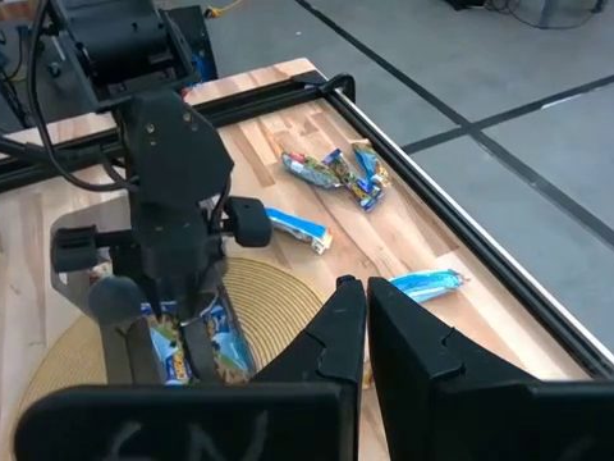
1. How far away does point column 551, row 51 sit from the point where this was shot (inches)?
I'd estimate 105.1 inches.
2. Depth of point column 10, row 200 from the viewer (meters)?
Roughly 0.707 meters from the viewpoint.
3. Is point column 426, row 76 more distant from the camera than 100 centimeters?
yes
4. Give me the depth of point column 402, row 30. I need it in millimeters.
Looks like 3041 millimeters.
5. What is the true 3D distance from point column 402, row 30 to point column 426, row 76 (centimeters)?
Close to 72.5 centimeters.
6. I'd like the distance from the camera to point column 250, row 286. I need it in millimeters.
About 550 millimeters.
